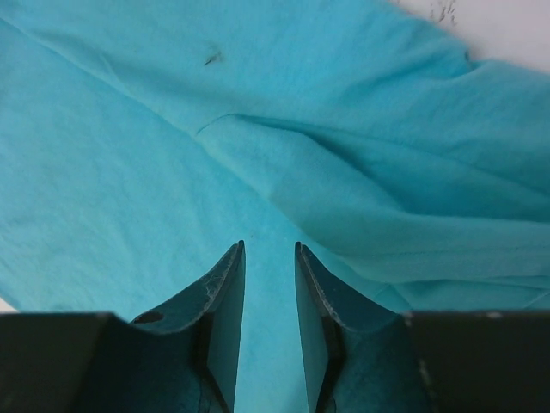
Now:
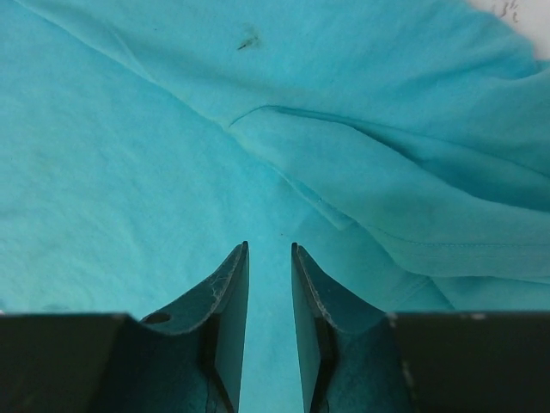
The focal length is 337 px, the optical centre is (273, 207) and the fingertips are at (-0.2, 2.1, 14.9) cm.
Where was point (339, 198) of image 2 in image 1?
[297, 201]
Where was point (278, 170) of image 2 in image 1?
[243, 175]
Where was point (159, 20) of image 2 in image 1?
[138, 42]
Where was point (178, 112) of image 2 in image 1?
[158, 124]
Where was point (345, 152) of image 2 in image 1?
[299, 157]
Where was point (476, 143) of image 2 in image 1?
[417, 143]
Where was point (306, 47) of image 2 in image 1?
[262, 60]
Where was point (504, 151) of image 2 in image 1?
[444, 149]
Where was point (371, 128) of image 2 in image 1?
[322, 132]
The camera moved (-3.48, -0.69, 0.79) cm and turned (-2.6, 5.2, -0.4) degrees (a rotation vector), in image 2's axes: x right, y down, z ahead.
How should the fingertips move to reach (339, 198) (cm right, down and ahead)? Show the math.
Same point in image 1: (297, 201)
Lens distortion: small
With the camera's turn undone = (297, 201) rotated by (2.6, -5.2, 0.4) degrees = (266, 186)
Shift in x = 266 − 339 = -73 px
Pixels from centre = 266 − 273 = -7 px
Depth = (focal length × move right − pixels from centre × move ahead) / shift = (337 × (-3.48) − (-7) × 0.79) / (-73) = (-1172.76 − (-5.53)) / (-73) = -1167.23 / (-73) = 16.0 cm
Right of the camera = (x − centre x) × depth / focal length = (339 − 273) × 16.0 / 337 = 3.1 cm
Down from the camera = (y − centre y) × depth / focal length = (198 − 207) × 16.0 / 337 = -0.4 cm
From the fingertips = (right, down, depth) − fingertips = (3.1, -0.4, 16.0) − (-0.2, 2.1, 14.9) = (3.3, -2.5, 1.1) cm
Would closing now pinch that exact spot? no
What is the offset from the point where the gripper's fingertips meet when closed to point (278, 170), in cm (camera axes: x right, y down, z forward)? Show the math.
Same point in image 1: (243, 175)
Lens distortion: small
With the camera's turn undone = (243, 175) rotated by (2.6, -5.2, 0.4) degrees = (212, 159)
Shift in x = 212 − 278 = -66 px
Pixels from centre = 212 − 273 = -61 px
Depth = (focal length × move right − pixels from centre × move ahead) / shift = (337 × (-3.48) − (-61) × 0.79) / (-66) = (-1172.76 − (-48.19)) / (-66) = -1124.57 / (-66) = 17.0 cm
Right of the camera = (x − centre x) × depth / focal length = (278 − 273) × 17.0 / 337 = 0.3 cm
Down from the camera = (y − centre y) × depth / focal length = (170 − 207) × 17.0 / 337 = -1.9 cm
From the fingertips = (right, down, depth) − fingertips = (0.3, -1.9, 17.0) − (-0.2, 2.1, 14.9) = (0.5, -4.0, 2.1) cm
Would closing now pinch that exact spot? no
